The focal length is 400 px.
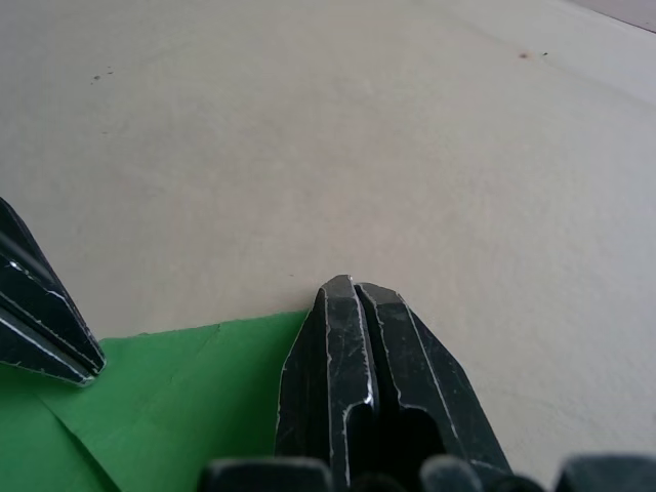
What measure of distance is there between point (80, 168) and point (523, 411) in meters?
0.143

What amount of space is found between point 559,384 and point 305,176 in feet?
0.284

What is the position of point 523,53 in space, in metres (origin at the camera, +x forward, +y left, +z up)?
(0.159, -0.078, 0.076)

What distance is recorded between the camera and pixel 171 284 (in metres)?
0.105

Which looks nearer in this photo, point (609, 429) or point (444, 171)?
point (609, 429)

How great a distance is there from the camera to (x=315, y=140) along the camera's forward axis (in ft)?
0.440

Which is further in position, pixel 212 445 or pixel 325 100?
pixel 325 100

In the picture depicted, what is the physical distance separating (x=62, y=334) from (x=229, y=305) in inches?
1.42

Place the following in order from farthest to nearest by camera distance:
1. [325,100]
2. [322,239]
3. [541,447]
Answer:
[325,100] > [322,239] > [541,447]

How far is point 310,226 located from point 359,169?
0.027m

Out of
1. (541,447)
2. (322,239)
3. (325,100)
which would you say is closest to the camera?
(541,447)

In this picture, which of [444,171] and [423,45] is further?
[423,45]

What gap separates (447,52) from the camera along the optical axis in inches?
6.33

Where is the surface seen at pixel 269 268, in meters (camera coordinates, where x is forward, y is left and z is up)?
(0.108, 0.016, -0.006)

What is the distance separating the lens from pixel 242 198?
0.121m

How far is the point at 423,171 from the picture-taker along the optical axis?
12.6cm

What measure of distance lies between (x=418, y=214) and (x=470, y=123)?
45 millimetres

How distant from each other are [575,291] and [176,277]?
0.104 meters

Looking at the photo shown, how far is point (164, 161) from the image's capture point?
0.131m

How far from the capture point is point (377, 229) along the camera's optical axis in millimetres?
114

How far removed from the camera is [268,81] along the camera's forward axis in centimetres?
15.2

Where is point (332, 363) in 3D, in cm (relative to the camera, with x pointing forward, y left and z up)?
(6.2, -0.1, -1.8)

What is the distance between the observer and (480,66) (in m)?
0.156
